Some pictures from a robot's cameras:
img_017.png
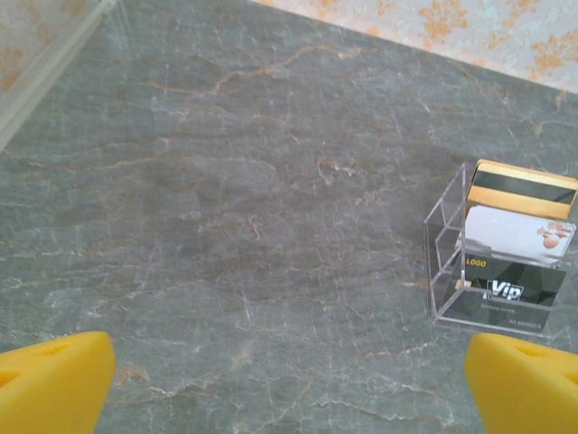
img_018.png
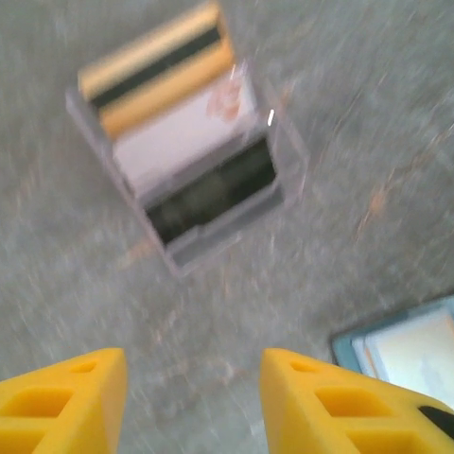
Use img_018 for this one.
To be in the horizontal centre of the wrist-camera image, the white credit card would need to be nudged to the right.
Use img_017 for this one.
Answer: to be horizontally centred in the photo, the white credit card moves left.
